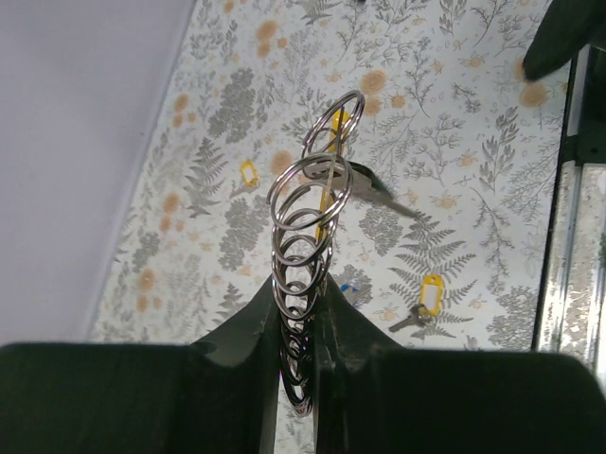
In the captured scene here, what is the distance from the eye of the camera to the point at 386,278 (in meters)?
0.462

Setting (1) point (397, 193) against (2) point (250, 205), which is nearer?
(1) point (397, 193)

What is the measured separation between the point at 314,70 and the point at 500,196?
35.3 cm

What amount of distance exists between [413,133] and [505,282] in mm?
222

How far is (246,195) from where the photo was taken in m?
0.600

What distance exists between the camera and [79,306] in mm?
706

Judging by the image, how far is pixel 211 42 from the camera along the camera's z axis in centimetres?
74.6

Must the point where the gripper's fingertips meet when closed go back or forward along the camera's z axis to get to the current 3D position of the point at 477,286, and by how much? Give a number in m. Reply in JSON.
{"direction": "forward", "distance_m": 0.263}

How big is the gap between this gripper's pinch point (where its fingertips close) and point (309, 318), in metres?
0.053

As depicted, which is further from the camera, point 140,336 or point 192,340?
point 140,336

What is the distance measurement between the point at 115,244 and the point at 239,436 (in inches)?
29.98

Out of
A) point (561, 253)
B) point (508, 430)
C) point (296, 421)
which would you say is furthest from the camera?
point (296, 421)

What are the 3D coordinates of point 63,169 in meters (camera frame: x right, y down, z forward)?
(-0.432, -0.112, 0.651)

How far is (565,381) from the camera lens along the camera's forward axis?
32mm

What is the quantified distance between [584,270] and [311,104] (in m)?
0.425

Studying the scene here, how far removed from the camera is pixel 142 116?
2.529 feet

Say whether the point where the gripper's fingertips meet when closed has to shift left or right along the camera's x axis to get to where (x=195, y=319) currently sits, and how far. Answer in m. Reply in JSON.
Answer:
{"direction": "left", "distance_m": 0.172}

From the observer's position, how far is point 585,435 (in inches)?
1.14

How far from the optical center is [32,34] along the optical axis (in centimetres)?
58.7

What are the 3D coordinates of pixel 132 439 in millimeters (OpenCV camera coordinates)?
(-14, 16, 29)

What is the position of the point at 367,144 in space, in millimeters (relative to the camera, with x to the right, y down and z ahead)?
(88, -124, 521)

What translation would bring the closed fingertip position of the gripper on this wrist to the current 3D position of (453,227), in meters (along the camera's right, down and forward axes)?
(0.181, -0.024, 0.291)

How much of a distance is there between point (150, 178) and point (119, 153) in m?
0.086

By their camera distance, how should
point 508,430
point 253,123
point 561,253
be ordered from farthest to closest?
point 253,123, point 561,253, point 508,430

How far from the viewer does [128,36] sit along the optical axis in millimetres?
722

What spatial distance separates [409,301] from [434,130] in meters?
0.223

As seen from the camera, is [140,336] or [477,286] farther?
[140,336]
